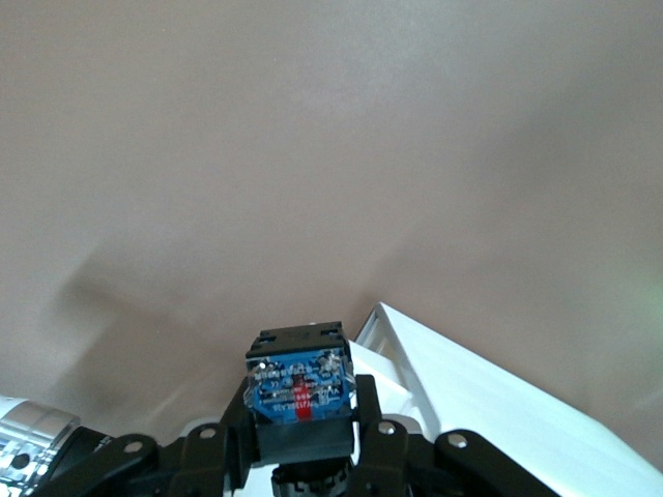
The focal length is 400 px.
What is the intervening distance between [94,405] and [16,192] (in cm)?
29.0

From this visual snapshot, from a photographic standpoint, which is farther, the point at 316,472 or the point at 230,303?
the point at 230,303

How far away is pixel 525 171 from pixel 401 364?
0.303 metres

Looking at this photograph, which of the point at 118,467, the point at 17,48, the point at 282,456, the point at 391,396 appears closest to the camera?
the point at 118,467

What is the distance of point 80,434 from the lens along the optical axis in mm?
339

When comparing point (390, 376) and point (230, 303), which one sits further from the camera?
point (230, 303)

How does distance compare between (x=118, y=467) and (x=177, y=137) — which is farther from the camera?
(x=177, y=137)

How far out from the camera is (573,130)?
1.578ft

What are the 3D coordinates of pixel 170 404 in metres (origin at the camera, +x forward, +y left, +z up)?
(0.532, 0.218, -0.206)

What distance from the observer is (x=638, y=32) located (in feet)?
1.520

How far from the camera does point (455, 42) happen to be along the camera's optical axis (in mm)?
462

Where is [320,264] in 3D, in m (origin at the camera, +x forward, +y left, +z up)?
(0.503, 0.017, -0.018)

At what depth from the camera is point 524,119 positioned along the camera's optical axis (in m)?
0.478

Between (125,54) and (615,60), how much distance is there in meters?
0.571

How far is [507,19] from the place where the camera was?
1.503 ft

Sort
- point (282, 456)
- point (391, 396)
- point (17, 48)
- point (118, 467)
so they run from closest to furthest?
point (118, 467), point (282, 456), point (391, 396), point (17, 48)

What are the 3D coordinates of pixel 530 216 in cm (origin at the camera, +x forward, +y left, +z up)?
(49.8, -24.6, 4.1)

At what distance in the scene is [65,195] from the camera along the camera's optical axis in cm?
48.2

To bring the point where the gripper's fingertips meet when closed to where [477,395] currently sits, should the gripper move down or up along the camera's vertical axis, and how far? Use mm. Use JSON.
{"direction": "down", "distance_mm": 62}

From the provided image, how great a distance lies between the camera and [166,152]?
0.476 meters

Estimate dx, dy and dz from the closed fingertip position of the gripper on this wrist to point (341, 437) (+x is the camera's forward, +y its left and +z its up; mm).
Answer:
(-30, -13, -3)

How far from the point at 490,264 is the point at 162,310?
42.1 cm

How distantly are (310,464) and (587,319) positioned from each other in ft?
1.689

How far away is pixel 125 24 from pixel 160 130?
121 mm

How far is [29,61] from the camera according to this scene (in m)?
0.455

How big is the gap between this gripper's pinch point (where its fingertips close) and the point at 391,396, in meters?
0.143

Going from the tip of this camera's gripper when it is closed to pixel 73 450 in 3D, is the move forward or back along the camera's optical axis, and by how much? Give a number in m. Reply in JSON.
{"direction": "forward", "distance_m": 0.161}
